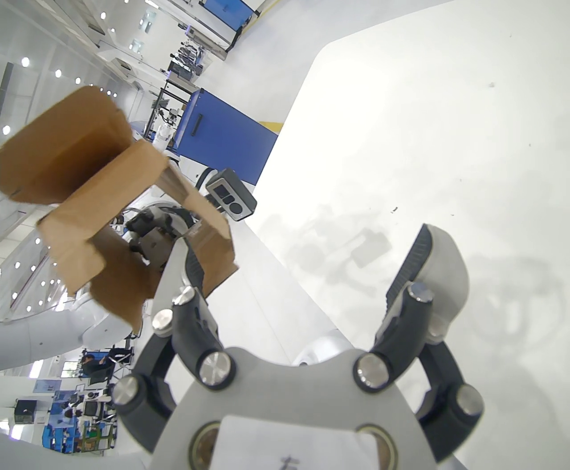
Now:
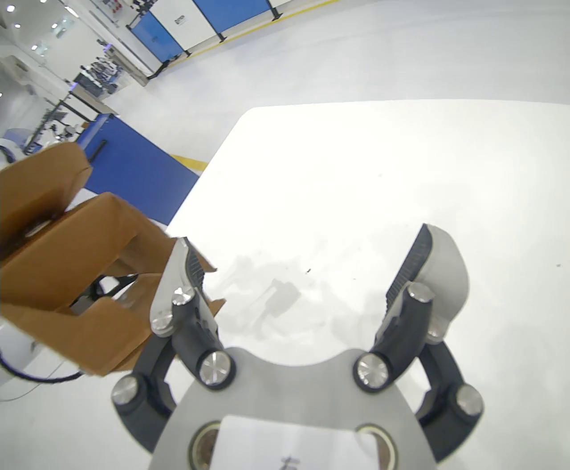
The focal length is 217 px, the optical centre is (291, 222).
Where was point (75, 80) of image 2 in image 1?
[168, 68]
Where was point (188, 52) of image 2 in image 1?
[257, 12]
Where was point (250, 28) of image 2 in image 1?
out of view
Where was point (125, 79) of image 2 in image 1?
[207, 57]
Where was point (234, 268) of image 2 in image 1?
[317, 216]
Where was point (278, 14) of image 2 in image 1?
out of view
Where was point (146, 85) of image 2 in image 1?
[226, 58]
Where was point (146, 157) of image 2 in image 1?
[233, 126]
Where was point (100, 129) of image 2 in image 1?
[195, 105]
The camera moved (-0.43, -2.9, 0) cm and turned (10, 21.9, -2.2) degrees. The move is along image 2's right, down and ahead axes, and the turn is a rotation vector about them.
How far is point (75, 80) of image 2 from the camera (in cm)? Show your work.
Match in image 1: (168, 68)
Lens distortion: too large to triangulate
Depth by eye ~ 409.9 cm
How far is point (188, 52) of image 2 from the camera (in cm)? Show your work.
Match in image 1: (257, 12)
Lens distortion: too large to triangulate
Depth by eye ~ 432.1 cm
